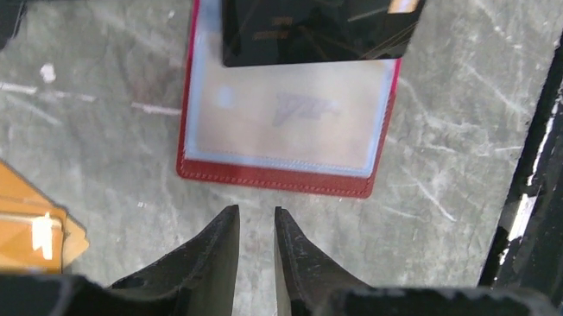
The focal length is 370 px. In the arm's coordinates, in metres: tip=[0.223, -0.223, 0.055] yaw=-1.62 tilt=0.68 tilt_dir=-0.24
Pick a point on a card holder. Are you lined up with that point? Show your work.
Card holder: pixel (278, 178)
Going straight down, the gripper lands at: (247, 188)
Offset right in the picture ~ 0.016 m
Offset up in the picture ~ 0.005 m
Picture right, in the arm's axes = (cos(yaw), sin(yaw)) = (cos(-1.62), sin(-1.62)) = (-0.049, -0.999)
Picture up, in the arm's axes = (-sin(yaw), cos(yaw)) = (0.999, -0.049)
Move = offset right * picture right + offset up * picture up = 0.016 * (-0.049, -0.999) + 0.005 * (0.999, -0.049) = (0.004, -0.016) m
Goal = tip + move = (0.223, -0.223) + (0.004, -0.016) = (0.227, -0.239) m
Distance to move = sqrt(0.004**2 + (-0.016)**2) = 0.016 m
Lined up (within 0.02 m)? 0.016 < 0.02, so yes
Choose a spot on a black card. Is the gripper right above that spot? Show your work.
Black card: pixel (313, 7)
Going straight down, the gripper lands at: (247, 188)
Offset right in the picture ~ 0.022 m
Offset up in the picture ~ 0.080 m
Picture right, in the arm's axes = (cos(yaw), sin(yaw)) = (cos(-1.62), sin(-1.62)) = (-0.049, -0.999)
Picture up, in the arm's axes = (-sin(yaw), cos(yaw)) = (0.999, -0.049)
Move = offset right * picture right + offset up * picture up = 0.022 * (-0.049, -0.999) + 0.080 * (0.999, -0.049) = (0.079, -0.026) m
Goal = tip + move = (0.223, -0.223) + (0.079, -0.026) = (0.302, -0.249) m
Distance to move = sqrt(0.079**2 + (-0.026)**2) = 0.083 m
Lined up (within 0.02 m)? 0.083 >= 0.02, so no
